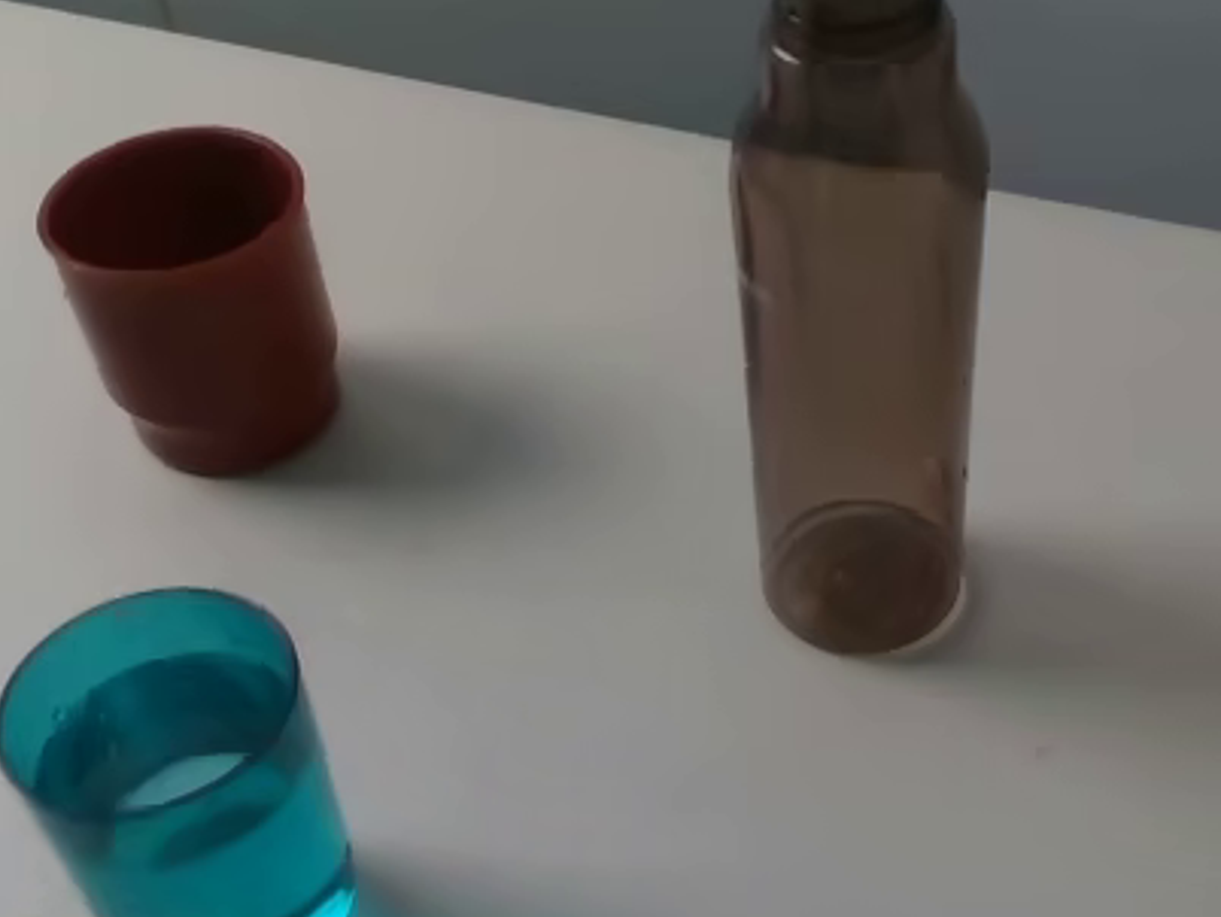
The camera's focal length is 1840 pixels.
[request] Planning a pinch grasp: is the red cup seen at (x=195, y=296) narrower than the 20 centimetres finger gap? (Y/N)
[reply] Y
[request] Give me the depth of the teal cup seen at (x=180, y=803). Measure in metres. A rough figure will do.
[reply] I'd estimate 0.41 metres.
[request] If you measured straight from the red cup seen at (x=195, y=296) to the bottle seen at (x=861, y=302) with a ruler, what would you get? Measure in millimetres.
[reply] Just about 225 millimetres.
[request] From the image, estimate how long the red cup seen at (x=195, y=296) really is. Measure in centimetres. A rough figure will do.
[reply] It measures roughly 11 centimetres.
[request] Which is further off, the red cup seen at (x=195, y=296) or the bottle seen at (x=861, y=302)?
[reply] That would be the red cup.
